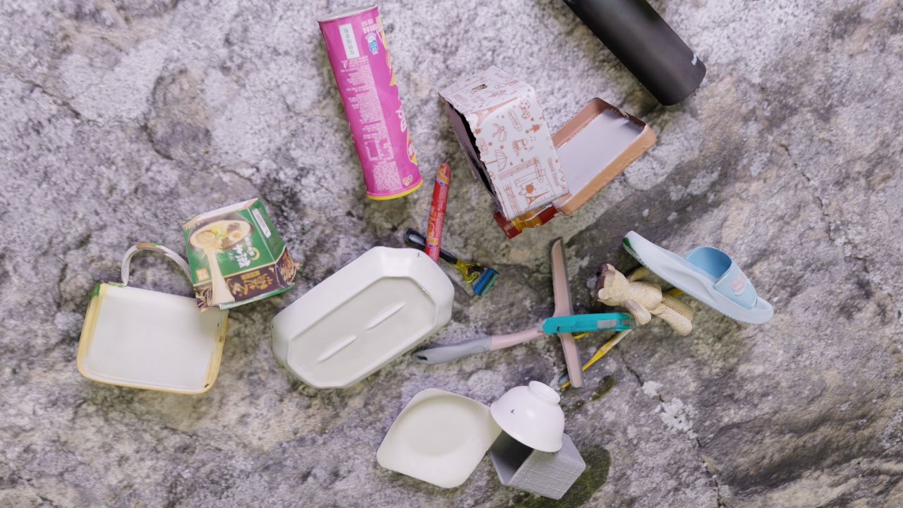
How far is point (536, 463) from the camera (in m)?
0.966
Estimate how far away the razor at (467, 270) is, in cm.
87.4
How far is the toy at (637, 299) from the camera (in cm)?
92.8
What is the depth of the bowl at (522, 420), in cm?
95.1
